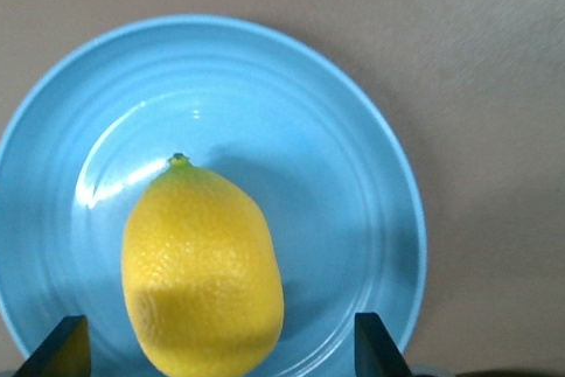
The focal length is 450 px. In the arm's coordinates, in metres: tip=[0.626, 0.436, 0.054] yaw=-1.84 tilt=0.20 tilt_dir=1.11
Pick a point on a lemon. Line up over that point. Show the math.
Lemon: at (203, 276)
Going straight down, the gripper lands at: (223, 320)
Gap right in the picture: about -0.004 m
Gap up in the picture: about 0.021 m
Picture right, in the arm's axes = (cos(yaw), sin(yaw)) = (cos(-1.84), sin(-1.84)) = (-0.266, -0.964)
Picture up, in the arm's axes = (-sin(yaw), cos(yaw)) = (0.964, -0.266)
Move = gap right * picture right + gap up * picture up = -0.004 * (-0.266, -0.964) + 0.021 * (0.964, -0.266) = (0.021, -0.002) m
New position = tip + move = (0.626, 0.436) + (0.021, -0.002) = (0.647, 0.434) m
Distance to move = sqrt(0.021^2 + (-0.002)^2) = 0.021 m
Already lined up (within 0.02 m)? 0.021 >= 0.02, so no
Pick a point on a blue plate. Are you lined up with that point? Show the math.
Blue plate: at (343, 166)
Going straight down, the gripper lands at: (223, 320)
Gap right in the picture: about 0.043 m
Gap up in the picture: about 0.052 m
Picture right, in the arm's axes = (cos(yaw), sin(yaw)) = (cos(-1.84), sin(-1.84)) = (-0.266, -0.964)
Picture up, in the arm's axes = (-sin(yaw), cos(yaw)) = (0.964, -0.266)
Move = gap right * picture right + gap up * picture up = 0.043 * (-0.266, -0.964) + 0.052 * (0.964, -0.266) = (0.039, -0.055) m
New position = tip + move = (0.626, 0.436) + (0.039, -0.055) = (0.665, 0.381) m
Distance to move = sqrt(0.039^2 + (-0.055)^2) = 0.067 m
Lined up (within 0.02 m)? 0.067 >= 0.02, so no
